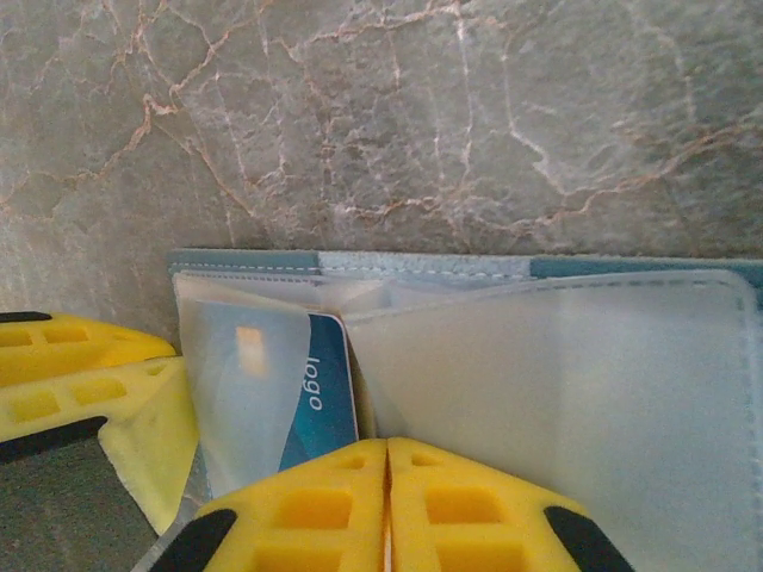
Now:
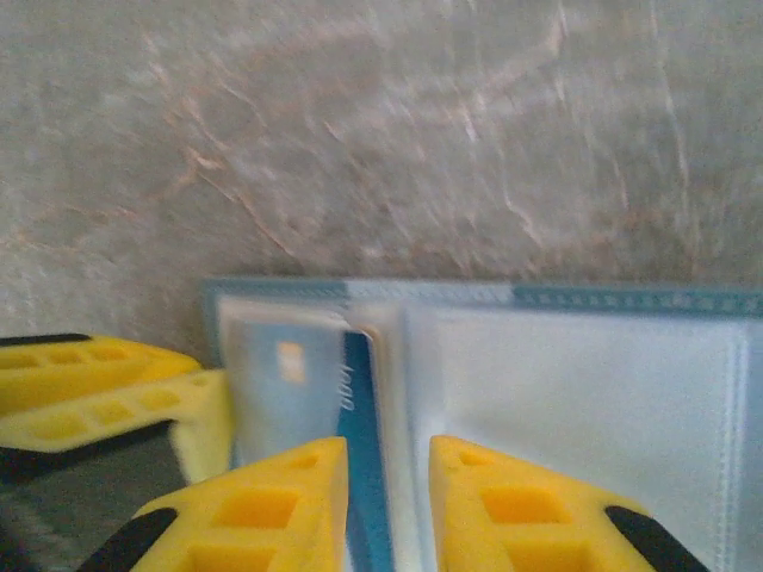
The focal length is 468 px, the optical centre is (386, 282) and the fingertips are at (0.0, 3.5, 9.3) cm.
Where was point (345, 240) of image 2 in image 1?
[310, 194]
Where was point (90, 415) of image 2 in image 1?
[7, 409]
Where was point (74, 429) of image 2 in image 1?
out of view
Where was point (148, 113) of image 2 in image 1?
[100, 54]
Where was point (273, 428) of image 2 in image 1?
[230, 428]
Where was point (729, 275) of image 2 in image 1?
out of view
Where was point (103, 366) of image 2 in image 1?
[51, 349]
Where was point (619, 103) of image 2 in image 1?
out of view
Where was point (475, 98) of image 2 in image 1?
out of view
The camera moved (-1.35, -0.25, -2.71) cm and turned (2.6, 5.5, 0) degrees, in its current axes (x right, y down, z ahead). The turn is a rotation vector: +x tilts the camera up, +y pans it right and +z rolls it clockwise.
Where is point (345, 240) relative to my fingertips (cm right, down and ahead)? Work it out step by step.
In image 1: (310, 194)
Lens distortion: small
Without the rotation = (310, 194) rotated by (-2.6, -5.5, 0) degrees = (264, 214)
Shift in x = 264 − 345 = -81 px
Pixels from centre = 264 − 386 = -122 px
Depth = (focal length × move right − pixels from centre × move ahead) ÷ shift = (468 × (-1.35) − (-122) × (-2.71)) ÷ (-81) = (-631.8 − 330.62) ÷ (-81) = -962.42 ÷ (-81) = 11.9 cm
Right of the camera = (x − centre x) × depth ÷ focal length = (345 − 386) × 11.9 ÷ 468 = -1.0 cm
Down from the camera = (y − centre y) × depth ÷ focal length = (240 − 282) × 11.9 ÷ 468 = -1.1 cm
Offset = (right, down, depth) − fingertips = (-1.0, -1.1, 11.9) − (0.0, 3.5, 9.3) = (-1.0, -4.6, 2.6) cm
Between the fingers? no
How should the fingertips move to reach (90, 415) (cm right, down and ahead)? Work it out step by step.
In image 1: (7, 409)
Lens distortion: small
Without the rotation = (7, 409) rotated by (-2.6, -5.5, 0) degrees = (-80, 445)
Shift in x = -80 − 90 = -170 px
Pixels from centre = -80 − 386 = -466 px
Depth = (focal length × move right − pixels from centre × move ahead) ÷ shift = (468 × (-1.35) − (-466) × (-2.71)) ÷ (-170) = (-631.8 − 1262.86) ÷ (-170) = -1894.66 ÷ (-170) = 11.1 cm
Right of the camera = (x − centre x) × depth ÷ focal length = (90 − 386) × 11.1 ÷ 468 = -7.0 cm
Down from the camera = (y − centre y) × depth ÷ focal length = (415 − 282) × 11.1 ÷ 468 = 3.2 cm
Offset = (right, down, depth) − fingertips = (-7.0, 3.2, 11.1) − (0.0, 3.5, 9.3) = (-7.0, -0.3, 1.8) cm
Between the fingers? no
